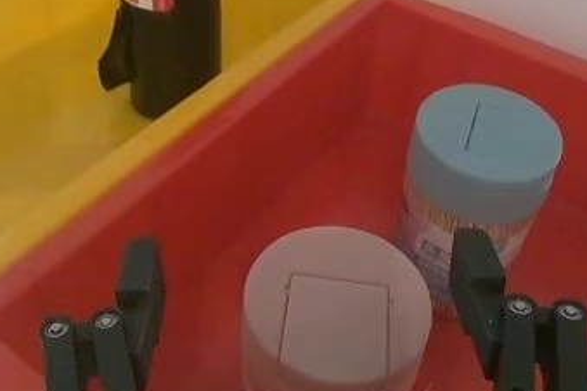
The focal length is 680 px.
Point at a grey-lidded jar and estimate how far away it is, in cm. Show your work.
Position in the image: (487, 144)
Edges: (407, 175), (530, 222)
Apparent span = √((530 − 407)² + (222 − 175)²) = 132 px
Real span ≈ 4.4 cm
Depth = focal length × real span ÷ apparent span = 680 × 4.4 ÷ 132 = 22.7 cm
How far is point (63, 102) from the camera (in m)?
0.353
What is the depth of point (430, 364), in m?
0.252
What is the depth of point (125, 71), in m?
0.331
